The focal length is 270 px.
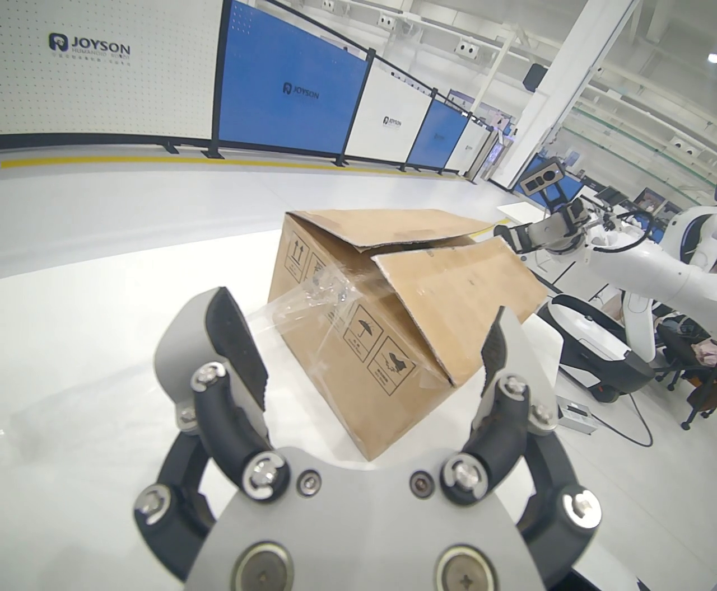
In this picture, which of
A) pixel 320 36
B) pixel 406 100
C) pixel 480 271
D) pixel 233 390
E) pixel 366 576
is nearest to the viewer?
pixel 366 576

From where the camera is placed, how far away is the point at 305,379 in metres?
0.33

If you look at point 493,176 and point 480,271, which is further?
point 493,176

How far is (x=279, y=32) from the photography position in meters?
1.90

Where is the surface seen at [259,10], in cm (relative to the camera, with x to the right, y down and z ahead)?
(-74.3, -197.8, 171.0)

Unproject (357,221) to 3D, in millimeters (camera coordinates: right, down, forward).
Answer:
(-8, -78, 285)

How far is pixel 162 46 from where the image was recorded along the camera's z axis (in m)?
1.49

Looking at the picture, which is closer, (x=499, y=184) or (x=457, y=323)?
(x=457, y=323)

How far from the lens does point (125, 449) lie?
218mm

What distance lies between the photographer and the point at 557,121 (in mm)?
4864

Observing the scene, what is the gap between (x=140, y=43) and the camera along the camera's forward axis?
1.40 m

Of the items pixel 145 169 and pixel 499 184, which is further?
pixel 499 184

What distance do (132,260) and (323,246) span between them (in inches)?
11.81

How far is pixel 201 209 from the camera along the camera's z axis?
5.168 feet

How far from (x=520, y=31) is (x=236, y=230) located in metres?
7.23

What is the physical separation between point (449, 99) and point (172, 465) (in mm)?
4678

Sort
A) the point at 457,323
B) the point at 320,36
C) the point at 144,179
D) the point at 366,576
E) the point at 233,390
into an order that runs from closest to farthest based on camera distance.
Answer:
the point at 366,576 → the point at 233,390 → the point at 457,323 → the point at 144,179 → the point at 320,36

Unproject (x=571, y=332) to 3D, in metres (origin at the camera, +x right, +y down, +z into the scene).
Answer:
(1.250, 0.229, 1.586)

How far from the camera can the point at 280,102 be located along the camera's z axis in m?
2.29

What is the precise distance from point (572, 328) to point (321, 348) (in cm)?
185.0

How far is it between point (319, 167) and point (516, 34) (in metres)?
5.70

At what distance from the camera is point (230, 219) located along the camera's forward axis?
5.297 feet
